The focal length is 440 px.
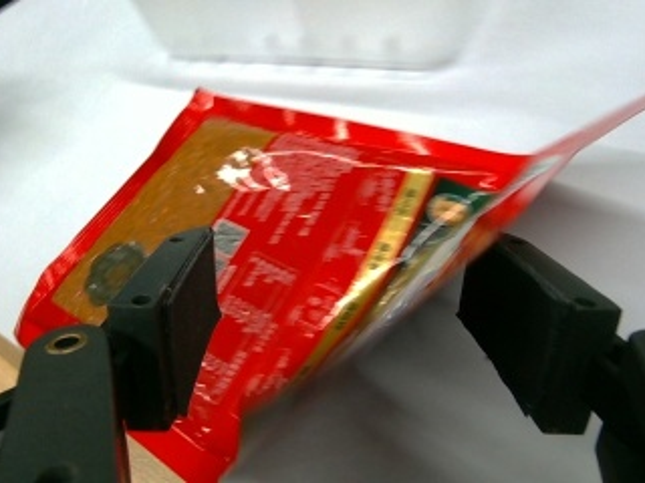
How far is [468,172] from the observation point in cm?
17.2

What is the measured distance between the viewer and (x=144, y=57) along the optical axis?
32.4 cm

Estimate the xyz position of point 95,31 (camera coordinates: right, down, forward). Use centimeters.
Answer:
(-20.6, -19.1, 38.5)

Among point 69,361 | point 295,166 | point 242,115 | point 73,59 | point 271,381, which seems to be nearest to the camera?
point 69,361

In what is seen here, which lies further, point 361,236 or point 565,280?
point 361,236

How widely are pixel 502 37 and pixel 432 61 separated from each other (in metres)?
0.040

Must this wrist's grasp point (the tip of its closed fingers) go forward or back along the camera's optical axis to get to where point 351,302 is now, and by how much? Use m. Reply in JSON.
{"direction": "forward", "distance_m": 0.038}

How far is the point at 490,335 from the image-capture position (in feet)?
0.308

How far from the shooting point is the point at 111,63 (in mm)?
332

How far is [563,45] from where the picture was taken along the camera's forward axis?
0.214 m

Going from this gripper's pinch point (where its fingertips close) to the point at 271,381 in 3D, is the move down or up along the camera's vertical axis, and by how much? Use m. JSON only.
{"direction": "down", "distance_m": 0.040}

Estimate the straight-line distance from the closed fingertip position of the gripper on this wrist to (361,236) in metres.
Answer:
0.054

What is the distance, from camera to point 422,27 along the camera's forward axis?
20.9 centimetres

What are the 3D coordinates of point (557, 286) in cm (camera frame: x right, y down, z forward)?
(4.0, 0.8, 7.7)

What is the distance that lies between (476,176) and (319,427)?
0.108 metres

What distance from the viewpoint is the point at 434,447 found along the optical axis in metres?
0.125

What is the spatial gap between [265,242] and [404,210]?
5.5cm

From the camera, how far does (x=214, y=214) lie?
17.9cm

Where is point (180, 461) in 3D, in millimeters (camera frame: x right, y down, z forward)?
(-45, 70, 136)

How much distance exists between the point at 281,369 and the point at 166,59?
26.3cm

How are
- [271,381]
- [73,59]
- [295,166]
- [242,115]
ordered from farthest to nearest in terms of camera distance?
[73,59], [242,115], [295,166], [271,381]

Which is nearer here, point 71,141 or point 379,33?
point 379,33

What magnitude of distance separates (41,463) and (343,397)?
0.343 feet

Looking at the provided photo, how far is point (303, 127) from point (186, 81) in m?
0.131

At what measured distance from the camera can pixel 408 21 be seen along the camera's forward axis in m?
0.207

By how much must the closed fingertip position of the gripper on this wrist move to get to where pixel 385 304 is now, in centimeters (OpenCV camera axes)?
(1.8, 1.5, 3.8)

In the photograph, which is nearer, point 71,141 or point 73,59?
point 71,141
